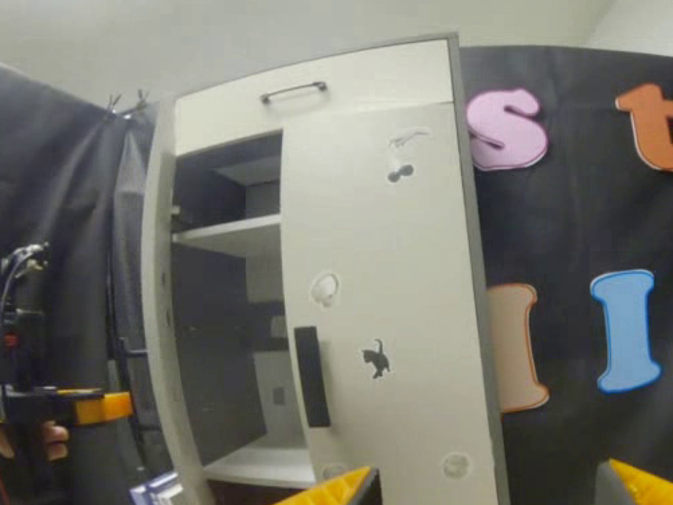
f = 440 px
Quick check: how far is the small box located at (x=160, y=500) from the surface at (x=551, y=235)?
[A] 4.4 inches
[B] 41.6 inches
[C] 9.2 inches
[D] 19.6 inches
B
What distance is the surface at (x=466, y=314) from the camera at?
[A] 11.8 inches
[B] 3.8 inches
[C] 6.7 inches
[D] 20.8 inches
D
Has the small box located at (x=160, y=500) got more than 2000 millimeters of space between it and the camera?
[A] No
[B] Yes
A
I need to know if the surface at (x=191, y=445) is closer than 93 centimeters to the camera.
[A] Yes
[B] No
A
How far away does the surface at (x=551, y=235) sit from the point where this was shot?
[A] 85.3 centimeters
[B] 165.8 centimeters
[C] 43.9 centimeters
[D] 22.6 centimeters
A
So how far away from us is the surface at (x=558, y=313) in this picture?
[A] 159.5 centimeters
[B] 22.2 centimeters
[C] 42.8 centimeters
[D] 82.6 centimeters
D
